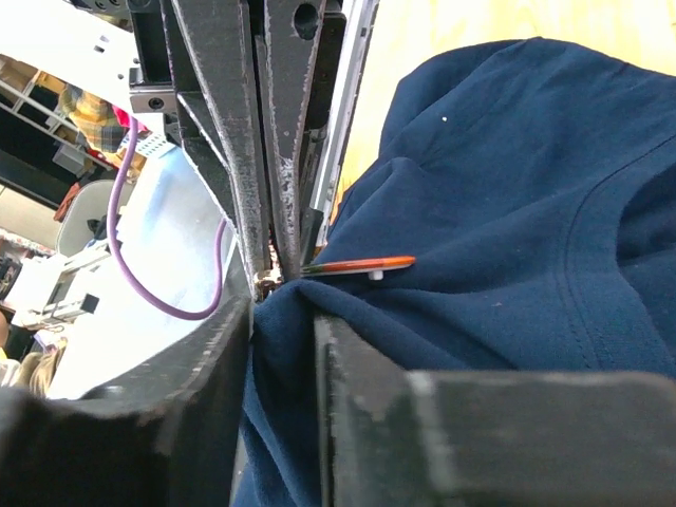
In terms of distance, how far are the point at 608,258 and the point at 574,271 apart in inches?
0.49

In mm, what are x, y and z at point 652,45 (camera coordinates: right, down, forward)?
(180, -120, 274)

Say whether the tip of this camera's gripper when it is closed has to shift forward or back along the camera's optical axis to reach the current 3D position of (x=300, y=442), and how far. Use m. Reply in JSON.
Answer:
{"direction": "back", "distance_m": 0.026}

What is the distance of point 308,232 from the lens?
41.6cm

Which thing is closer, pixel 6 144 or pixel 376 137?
pixel 376 137

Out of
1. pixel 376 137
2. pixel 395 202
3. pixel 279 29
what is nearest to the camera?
pixel 279 29

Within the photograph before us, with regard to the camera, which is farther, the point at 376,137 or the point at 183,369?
the point at 376,137

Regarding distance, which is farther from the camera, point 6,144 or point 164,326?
point 6,144

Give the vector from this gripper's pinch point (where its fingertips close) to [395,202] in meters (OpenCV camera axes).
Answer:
(0.054, -0.049, 0.140)

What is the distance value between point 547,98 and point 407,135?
0.094 metres

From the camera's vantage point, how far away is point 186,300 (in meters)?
0.518

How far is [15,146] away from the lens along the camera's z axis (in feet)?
12.114

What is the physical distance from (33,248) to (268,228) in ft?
14.941

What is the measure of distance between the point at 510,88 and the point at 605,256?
0.572ft

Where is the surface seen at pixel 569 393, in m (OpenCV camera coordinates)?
(0.017, 0.010, 0.035)

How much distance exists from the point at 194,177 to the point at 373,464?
68.4 cm

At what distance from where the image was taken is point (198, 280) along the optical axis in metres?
0.520

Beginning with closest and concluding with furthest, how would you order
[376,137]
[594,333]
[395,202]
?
[594,333] < [395,202] < [376,137]

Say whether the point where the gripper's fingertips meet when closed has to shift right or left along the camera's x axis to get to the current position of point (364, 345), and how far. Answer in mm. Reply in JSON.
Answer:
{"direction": "right", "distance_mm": 25}

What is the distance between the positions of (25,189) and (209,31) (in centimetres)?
427.1

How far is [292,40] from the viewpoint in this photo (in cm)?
12.8

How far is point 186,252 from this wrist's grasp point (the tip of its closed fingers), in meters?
0.466

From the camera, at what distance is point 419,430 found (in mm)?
32

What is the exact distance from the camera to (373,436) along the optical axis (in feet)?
0.149

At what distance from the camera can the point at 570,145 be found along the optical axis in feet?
0.855

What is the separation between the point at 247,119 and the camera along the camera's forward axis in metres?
0.129

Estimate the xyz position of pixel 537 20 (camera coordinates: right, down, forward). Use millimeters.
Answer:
(147, -173, 346)
